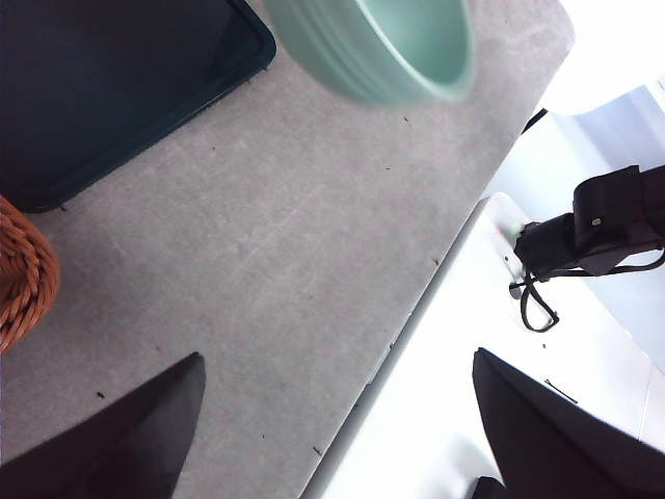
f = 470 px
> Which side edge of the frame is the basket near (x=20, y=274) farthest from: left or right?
Right
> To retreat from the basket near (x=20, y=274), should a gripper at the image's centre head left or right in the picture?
Right
